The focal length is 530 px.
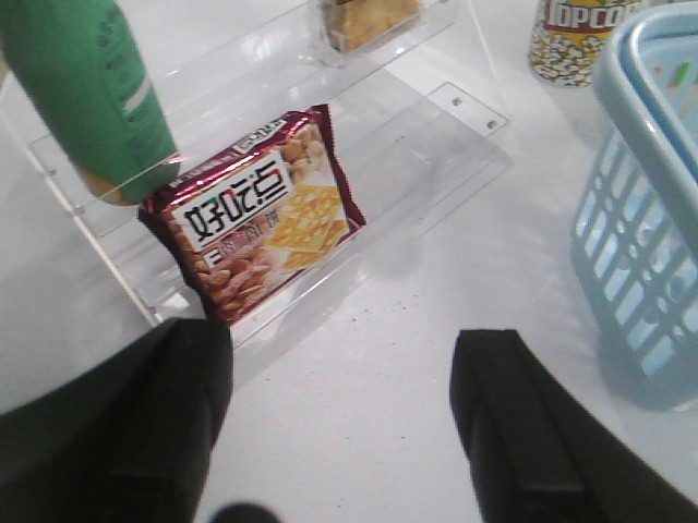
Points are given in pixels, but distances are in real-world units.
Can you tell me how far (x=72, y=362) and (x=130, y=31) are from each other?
0.254 m

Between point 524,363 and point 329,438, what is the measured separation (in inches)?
11.69

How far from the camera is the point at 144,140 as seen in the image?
0.332 meters

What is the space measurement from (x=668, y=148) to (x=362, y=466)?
0.263 metres

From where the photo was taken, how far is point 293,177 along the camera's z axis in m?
0.375

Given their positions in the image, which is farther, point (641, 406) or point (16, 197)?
point (16, 197)

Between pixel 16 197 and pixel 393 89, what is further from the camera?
pixel 393 89

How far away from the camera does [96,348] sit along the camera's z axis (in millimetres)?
417

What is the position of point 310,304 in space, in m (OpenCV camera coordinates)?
(-0.032, 0.054, 0.428)

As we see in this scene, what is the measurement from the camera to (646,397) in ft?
1.219

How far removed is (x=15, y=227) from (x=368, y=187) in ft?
1.050

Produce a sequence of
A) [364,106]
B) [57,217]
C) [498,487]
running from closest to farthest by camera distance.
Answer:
[498,487], [57,217], [364,106]

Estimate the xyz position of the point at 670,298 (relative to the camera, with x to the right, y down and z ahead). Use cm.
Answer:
(18.4, 3.5, 31.0)

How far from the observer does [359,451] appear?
363 mm

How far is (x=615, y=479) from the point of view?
7.2 centimetres

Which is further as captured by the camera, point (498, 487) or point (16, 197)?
point (16, 197)

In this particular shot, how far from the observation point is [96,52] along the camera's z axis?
0.278 m

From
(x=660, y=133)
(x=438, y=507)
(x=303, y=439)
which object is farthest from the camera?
(x=303, y=439)

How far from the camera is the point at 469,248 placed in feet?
1.489

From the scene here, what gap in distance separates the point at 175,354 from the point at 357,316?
32.6cm

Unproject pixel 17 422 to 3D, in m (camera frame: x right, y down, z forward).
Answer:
(-0.046, 0.026, 0.075)

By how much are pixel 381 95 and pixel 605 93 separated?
0.299m

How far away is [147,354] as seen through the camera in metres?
0.094
